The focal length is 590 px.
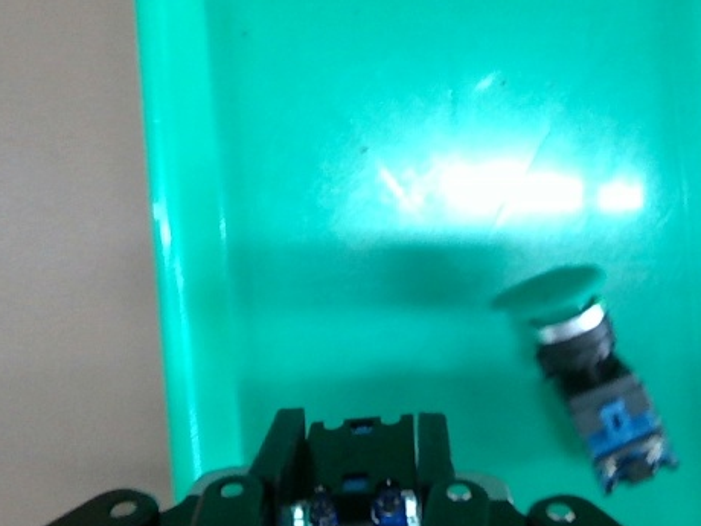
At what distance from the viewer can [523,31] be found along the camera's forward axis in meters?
0.238

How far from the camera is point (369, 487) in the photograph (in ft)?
0.432

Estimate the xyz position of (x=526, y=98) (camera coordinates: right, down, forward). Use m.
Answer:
(0.074, -0.069, 0.240)

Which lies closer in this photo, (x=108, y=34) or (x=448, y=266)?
(x=448, y=266)

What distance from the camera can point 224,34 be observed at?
0.262 meters

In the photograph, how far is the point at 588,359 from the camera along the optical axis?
0.208 m

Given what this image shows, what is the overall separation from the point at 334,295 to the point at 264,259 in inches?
1.37

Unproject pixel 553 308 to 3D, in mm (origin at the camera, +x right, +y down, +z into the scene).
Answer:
(75, 17, 212)

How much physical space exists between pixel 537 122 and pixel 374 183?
74 millimetres

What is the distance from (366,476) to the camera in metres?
0.136

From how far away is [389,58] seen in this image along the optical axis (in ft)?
0.819

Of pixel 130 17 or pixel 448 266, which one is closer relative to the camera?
pixel 448 266

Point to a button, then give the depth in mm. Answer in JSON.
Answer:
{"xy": [357, 477], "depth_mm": 137}

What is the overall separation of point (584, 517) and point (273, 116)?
0.205m

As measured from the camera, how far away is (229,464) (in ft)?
0.870

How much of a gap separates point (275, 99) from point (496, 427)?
0.171 metres

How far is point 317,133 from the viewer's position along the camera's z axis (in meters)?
0.257
